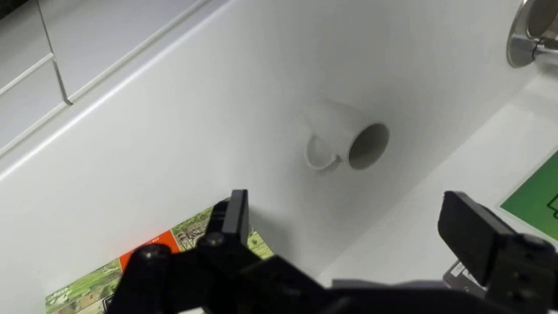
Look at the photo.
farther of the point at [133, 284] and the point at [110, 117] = The point at [110, 117]
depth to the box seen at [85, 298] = 16.2 in
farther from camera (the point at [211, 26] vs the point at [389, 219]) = The point at [389, 219]
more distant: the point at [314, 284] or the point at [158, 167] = The point at [158, 167]
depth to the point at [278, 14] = 16.0 in
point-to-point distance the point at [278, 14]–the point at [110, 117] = 8.0 in
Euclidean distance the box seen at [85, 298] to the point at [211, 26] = 12.7 in
